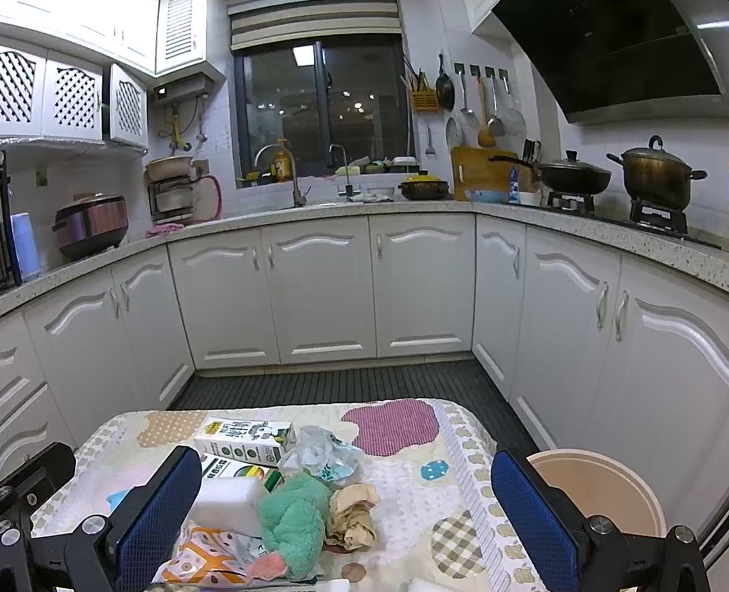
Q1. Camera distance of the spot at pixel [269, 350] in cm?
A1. 157.7

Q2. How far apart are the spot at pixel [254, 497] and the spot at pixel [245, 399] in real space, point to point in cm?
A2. 126.8

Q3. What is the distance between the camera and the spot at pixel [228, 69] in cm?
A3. 168.0

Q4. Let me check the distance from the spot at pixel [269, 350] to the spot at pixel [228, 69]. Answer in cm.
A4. 172.1

